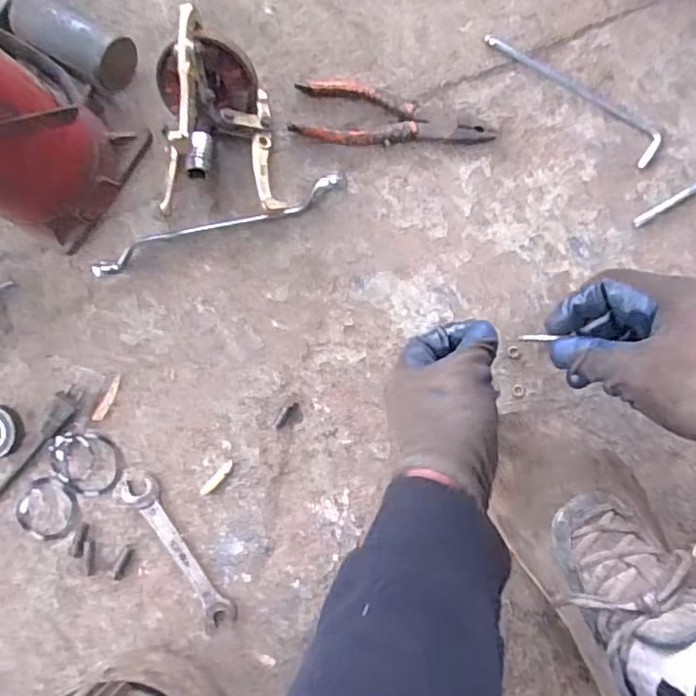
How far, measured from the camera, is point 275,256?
21.98 inches

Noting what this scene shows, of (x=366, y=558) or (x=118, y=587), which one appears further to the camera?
(x=118, y=587)

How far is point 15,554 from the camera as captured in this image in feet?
1.866

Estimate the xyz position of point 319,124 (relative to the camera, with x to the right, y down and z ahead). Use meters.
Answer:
(-0.027, -0.215, 0.565)

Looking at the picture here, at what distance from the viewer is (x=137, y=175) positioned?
22.80 inches

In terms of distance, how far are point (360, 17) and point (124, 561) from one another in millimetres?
563

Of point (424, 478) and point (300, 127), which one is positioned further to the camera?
point (300, 127)

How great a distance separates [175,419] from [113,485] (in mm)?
86

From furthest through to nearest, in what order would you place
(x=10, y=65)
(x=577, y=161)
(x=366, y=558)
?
(x=577, y=161) > (x=10, y=65) > (x=366, y=558)

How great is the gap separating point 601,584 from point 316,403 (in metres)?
0.273

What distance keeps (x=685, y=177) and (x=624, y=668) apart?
40.6 centimetres

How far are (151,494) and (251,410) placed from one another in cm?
12.2

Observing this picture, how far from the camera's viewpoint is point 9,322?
583 mm

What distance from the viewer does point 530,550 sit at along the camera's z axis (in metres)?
0.465

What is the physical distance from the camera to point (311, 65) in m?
0.564

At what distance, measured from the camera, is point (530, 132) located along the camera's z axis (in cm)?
54.5

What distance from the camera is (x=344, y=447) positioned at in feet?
1.795

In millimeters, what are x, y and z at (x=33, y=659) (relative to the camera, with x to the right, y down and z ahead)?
(-298, 295, 569)

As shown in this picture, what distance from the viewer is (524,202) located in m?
0.540

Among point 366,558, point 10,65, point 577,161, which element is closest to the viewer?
point 366,558

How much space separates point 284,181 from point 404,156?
117mm

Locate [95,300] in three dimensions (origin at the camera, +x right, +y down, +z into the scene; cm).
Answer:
(-24.6, -4.7, 57.6)

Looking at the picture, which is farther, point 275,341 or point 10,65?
point 275,341
